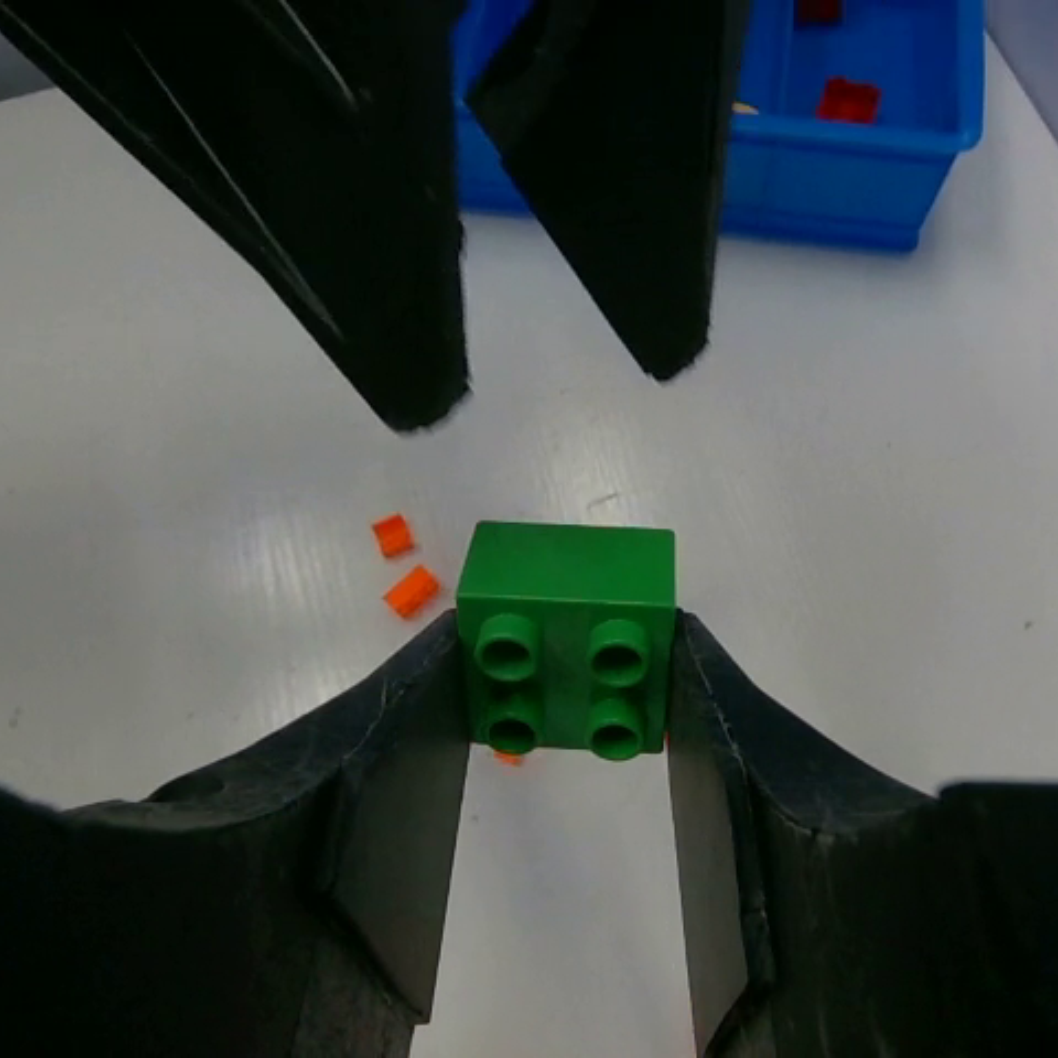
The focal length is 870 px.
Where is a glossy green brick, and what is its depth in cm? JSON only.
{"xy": [565, 602], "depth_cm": 12.2}
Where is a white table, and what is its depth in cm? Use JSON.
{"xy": [935, 508], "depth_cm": 42.5}
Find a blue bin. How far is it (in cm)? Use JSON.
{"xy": [847, 199], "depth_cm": 43.9}
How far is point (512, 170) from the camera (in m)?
0.180
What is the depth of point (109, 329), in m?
0.474
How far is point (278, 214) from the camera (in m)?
0.106
